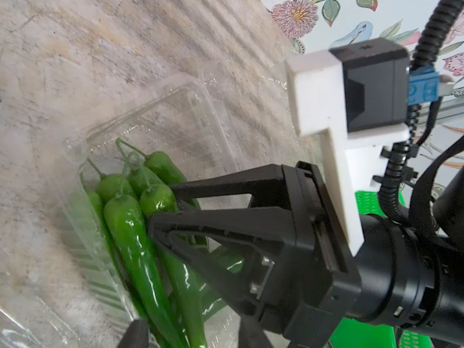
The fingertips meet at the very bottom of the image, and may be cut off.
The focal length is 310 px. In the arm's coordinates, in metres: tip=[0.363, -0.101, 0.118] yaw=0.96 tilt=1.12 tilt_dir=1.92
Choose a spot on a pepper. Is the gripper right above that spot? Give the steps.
Pepper: at (123, 214)
Where the gripper would land: (37, 316)
Error right in the picture: about 0.015 m
Error up in the picture: about 0.047 m
Picture right, in the arm's axes = (cos(yaw), sin(yaw)) = (cos(0.96), sin(0.96)) = (0.574, 0.819)
Picture up, in the arm's axes = (-sin(yaw), cos(yaw)) = (-0.819, 0.574)
Move = error right * picture right + error up * picture up = 0.015 * (0.574, 0.819) + 0.047 * (-0.819, 0.574) = (-0.030, 0.039) m
Target = tip + move = (0.363, -0.101) + (-0.030, 0.039) = (0.333, -0.062) m
Distance to move = sqrt((-0.030)^2 + 0.039^2) = 0.049 m
Lined up (within 0.02 m)? 0.049 >= 0.02, so no
